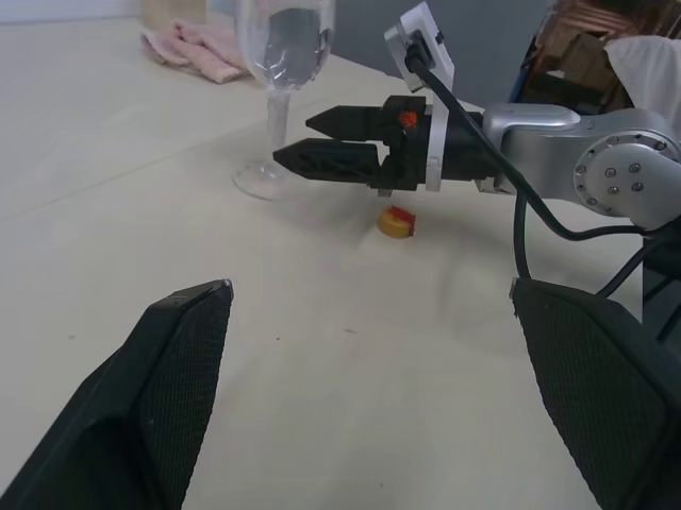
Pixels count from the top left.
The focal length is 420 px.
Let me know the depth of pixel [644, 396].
Approximately 6.1 centimeters.
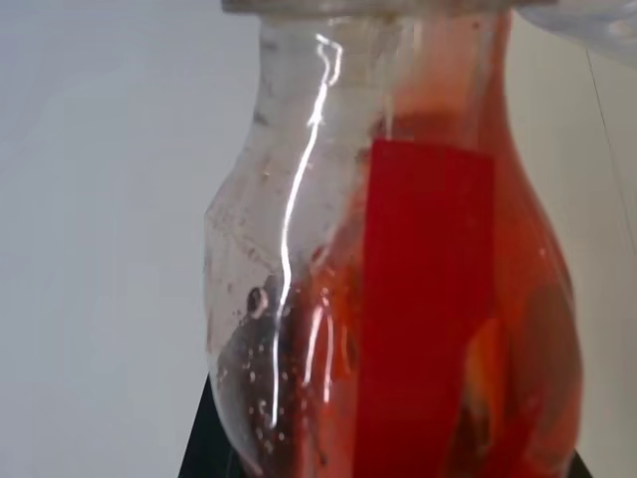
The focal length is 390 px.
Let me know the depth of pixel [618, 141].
Approximately 27.2 centimeters.
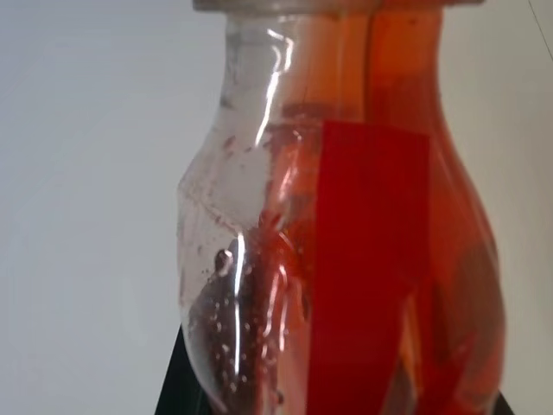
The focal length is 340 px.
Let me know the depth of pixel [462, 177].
Approximately 19.6 centimeters.
